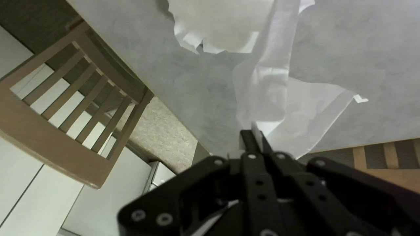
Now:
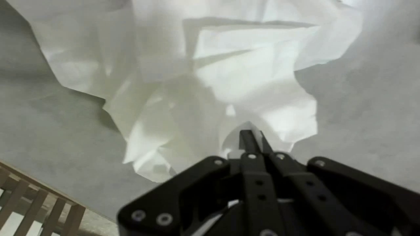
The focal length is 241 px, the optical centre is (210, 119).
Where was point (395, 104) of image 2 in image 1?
[398, 12]
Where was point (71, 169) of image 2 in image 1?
[137, 46]
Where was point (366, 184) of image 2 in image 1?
on the gripper
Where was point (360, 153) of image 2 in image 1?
[364, 64]
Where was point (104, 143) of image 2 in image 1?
[160, 25]
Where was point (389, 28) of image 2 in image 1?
out of view
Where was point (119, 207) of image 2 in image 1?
[166, 88]
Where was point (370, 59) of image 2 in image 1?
out of view
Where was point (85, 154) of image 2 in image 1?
[147, 34]
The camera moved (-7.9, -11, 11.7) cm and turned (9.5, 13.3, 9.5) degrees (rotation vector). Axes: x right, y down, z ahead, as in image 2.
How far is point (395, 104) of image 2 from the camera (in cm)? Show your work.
Match in image 1: (398, 12)
Lens distortion: small
With the camera's turn undone = (398, 12) rotated by (-9.5, -13.3, -9.5) degrees = (300, 47)
Disparity in x = 300 − 395 = -95 px
Pixels from centre = 300 − 210 = 90 px
Depth = (focal length × move right − pixels from centre × move ahead) ÷ disparity = (241 × (-7.9) − 90 × 11.7) ÷ (-95) = (-1903.9 − 1053) ÷ (-95) = -2956.9 ÷ (-95) = 31.1 cm
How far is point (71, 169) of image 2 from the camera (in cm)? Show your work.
Match in image 1: (137, 46)
Lens distortion: small
With the camera's turn undone = (137, 46) rotated by (-9.5, -13.3, -9.5) degrees = (65, 101)
Disparity in y = 101 − 169 = -68 px
Pixels from centre = 101 − 119 = -18 px
Depth = (focal length × move down − pixels from centre × move ahead) ÷ disparity = (241 × (-11) − (-18) × 11.7) ÷ (-68) = (-2651 − (-210.6)) ÷ (-68) = -2440.4 ÷ (-68) = 35.9 cm
